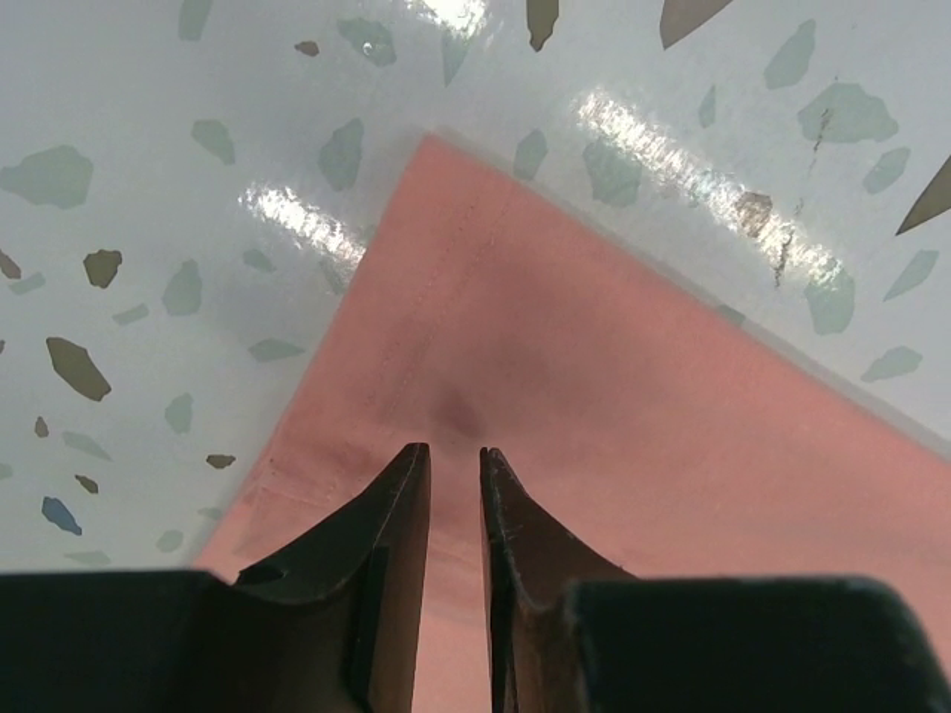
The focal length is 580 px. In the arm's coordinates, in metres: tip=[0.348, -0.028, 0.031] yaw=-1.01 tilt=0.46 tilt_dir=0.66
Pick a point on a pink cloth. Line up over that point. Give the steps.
Pink cloth: pixel (494, 326)
Spot straight below the gripper: (458, 422)
Gap right in the image ≈ 0.009 m
Gap up in the image ≈ 0.029 m
Image right, in the arm's axes = (cos(yaw), sin(yaw)) = (cos(-1.01), sin(-1.01)) = (0.532, -0.847)
Image up, in the arm's axes = (-sin(yaw), cos(yaw)) = (0.847, 0.532)
Move = gap right * image right + gap up * image up = 0.009 * (0.532, -0.847) + 0.029 * (0.847, 0.532) = (0.029, 0.008) m
Goal = tip + move = (0.348, -0.028) + (0.029, 0.008) = (0.377, -0.020) m
Distance to move = sqrt(0.029^2 + 0.008^2) = 0.030 m
Lined up to begin with (within 0.02 m)? 0.030 >= 0.02, so no
